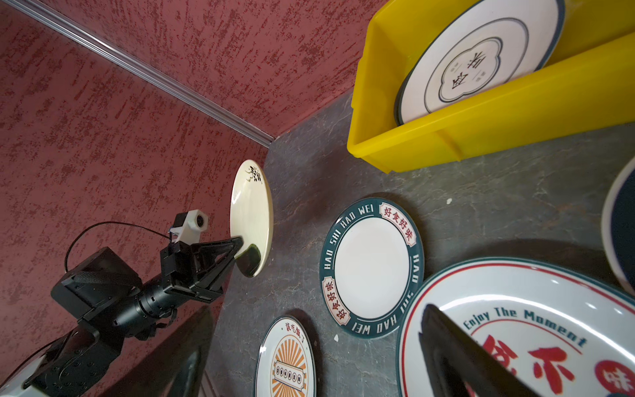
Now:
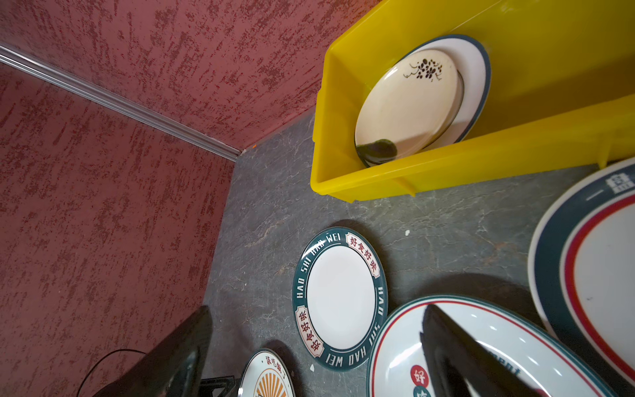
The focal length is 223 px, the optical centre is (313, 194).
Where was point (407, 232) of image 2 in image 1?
[449, 201]
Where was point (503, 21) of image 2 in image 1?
out of view
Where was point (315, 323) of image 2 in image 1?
[342, 293]
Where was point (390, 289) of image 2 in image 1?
[427, 258]
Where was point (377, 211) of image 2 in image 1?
[415, 182]
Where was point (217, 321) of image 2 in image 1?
[243, 294]
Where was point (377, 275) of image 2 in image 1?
[413, 243]
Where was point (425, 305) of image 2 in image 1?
[466, 270]
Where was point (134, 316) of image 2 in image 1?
hidden
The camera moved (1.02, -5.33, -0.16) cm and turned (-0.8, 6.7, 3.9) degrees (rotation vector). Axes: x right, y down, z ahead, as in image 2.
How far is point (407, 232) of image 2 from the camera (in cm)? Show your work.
Same point in image 1: (449, 201)
Lens distortion: small
Without the rotation = (449, 201) rotated by (0.8, -6.7, -3.9) degrees = (416, 190)
Parallax in y = 190 - 232 = -42 px
Pixels from centre = 190 - 194 = -4 px
Depth = (focal length * move down - pixels from centre * move ahead) / parallax = (223 * (-5.33) - (-4) * (-0.16)) / (-42) = (-1188.59 - 0.64) / (-42) = -1189.23 / (-42) = 28.3 cm
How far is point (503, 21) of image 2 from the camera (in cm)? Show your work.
Same point in image 1: out of view, so can't triangulate
Depth ~ 26.9 cm
